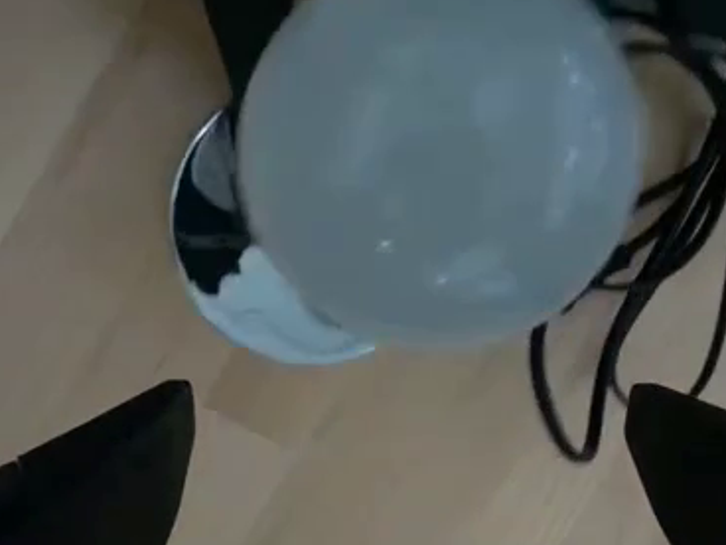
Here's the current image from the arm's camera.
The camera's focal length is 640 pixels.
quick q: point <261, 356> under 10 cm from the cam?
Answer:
Nope.
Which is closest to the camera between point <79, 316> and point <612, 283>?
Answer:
point <79, 316>
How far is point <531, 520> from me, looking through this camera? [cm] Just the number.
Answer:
27.0
